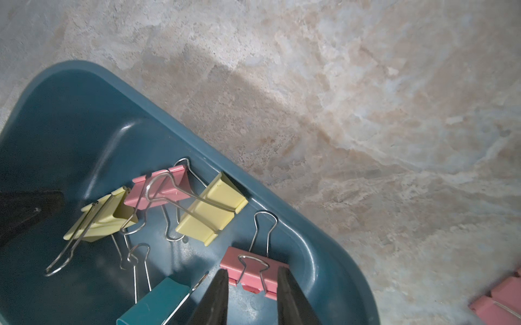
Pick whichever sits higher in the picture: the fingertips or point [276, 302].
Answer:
In the picture, the fingertips appear higher than point [276, 302].
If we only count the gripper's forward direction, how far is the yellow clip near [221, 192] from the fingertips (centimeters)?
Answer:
About 5.4 centimeters.
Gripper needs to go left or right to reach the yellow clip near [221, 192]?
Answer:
From what I can see, left.
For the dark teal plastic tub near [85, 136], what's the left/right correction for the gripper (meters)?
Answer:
0.140 meters left to line up with the dark teal plastic tub near [85, 136].
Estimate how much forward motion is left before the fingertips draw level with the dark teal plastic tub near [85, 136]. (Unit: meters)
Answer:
0.084 meters ahead.
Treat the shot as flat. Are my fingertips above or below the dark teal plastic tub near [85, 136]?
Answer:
The fingertips appear below the dark teal plastic tub near [85, 136] in the shot.
